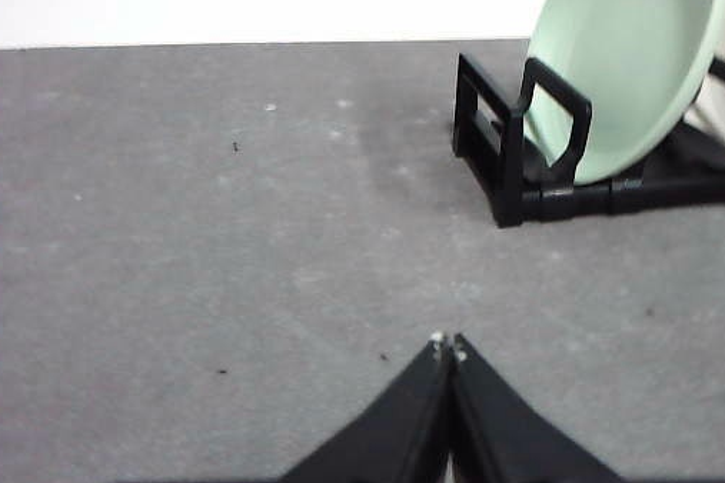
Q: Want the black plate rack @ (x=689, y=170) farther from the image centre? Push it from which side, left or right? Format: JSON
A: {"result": "left"}
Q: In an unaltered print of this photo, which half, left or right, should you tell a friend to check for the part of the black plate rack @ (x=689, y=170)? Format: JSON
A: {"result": "right"}
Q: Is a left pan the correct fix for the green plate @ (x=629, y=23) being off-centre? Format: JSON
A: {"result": "no"}
